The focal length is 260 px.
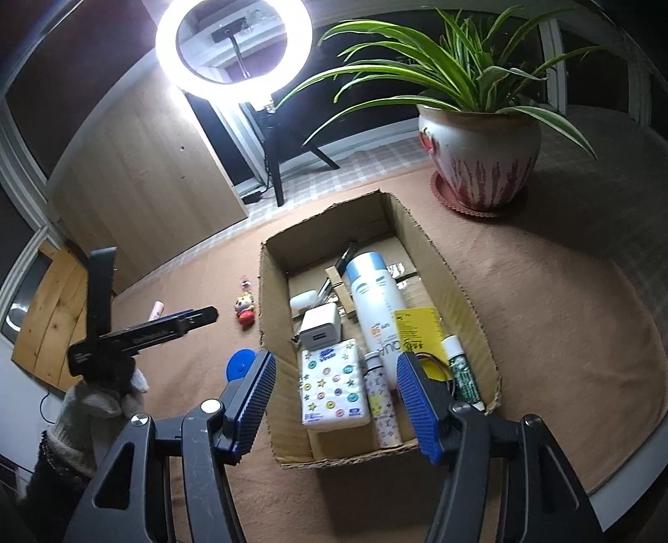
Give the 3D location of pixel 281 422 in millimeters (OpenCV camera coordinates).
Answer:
(-43, 107, 187)

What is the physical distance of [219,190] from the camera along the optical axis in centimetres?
46.3

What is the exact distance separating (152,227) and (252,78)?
0.408 metres

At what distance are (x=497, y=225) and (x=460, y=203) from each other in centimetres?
6.5

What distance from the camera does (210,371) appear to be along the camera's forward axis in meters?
0.305

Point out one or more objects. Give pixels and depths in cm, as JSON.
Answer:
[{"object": "tissue pack", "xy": [334, 384], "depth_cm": 20.3}, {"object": "whole potted plant", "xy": [480, 162], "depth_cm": 21.7}]

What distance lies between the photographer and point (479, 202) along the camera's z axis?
0.279 m

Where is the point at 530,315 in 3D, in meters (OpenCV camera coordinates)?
(0.194, 0.026, 0.203)

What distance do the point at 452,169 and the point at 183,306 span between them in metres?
0.473

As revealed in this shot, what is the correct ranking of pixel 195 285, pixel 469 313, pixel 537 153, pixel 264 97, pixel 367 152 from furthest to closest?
pixel 367 152 > pixel 195 285 > pixel 264 97 > pixel 537 153 > pixel 469 313

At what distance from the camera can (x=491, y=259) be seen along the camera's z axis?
0.255 m

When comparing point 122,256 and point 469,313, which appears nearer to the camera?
point 469,313

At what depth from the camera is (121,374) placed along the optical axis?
17.8cm

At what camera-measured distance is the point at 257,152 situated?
0.503 metres

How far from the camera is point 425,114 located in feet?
0.747

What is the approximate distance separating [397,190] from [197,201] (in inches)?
15.90

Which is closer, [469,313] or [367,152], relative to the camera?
[469,313]

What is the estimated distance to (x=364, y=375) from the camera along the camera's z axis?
20.7 cm
